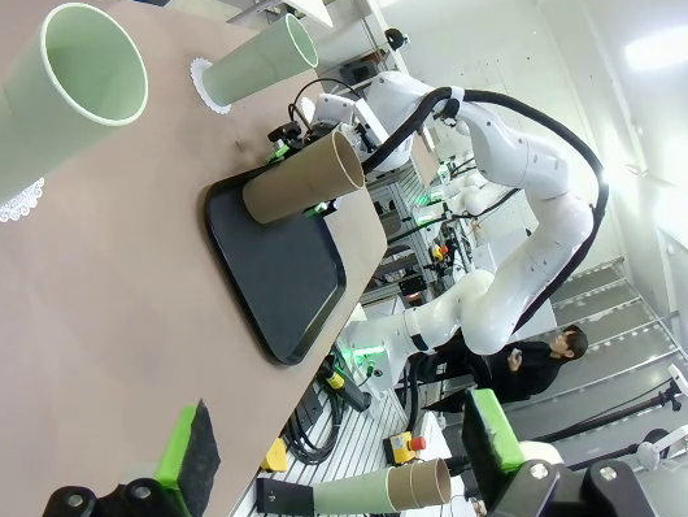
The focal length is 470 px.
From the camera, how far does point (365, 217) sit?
1136 millimetres

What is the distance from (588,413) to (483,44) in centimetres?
367.1

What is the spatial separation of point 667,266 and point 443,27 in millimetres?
3283

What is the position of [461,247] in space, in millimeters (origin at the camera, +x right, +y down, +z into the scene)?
(756, -69, 2970)

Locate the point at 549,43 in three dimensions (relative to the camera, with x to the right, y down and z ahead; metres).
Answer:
(2.117, -2.202, 4.175)

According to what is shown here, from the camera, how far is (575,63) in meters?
4.202

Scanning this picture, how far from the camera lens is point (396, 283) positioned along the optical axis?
9.186 ft

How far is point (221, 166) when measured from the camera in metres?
0.617

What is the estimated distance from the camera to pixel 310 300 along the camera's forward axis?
2.418 ft

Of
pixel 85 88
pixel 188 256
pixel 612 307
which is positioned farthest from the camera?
pixel 612 307

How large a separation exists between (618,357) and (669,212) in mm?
1513

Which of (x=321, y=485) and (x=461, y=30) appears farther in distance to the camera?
(x=461, y=30)

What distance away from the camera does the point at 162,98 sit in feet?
1.754

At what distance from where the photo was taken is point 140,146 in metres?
0.477

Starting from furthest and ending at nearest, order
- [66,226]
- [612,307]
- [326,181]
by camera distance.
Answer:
[612,307] → [326,181] → [66,226]

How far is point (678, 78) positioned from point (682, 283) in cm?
201.9

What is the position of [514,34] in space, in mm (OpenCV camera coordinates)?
(1738, -2274, 4204)

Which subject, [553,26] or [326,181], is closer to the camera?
[326,181]

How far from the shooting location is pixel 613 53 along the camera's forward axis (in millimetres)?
3398

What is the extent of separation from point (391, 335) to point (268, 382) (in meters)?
0.594

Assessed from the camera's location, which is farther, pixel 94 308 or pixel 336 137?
pixel 336 137

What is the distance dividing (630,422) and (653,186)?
6.938 feet

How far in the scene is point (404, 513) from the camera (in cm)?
99.6
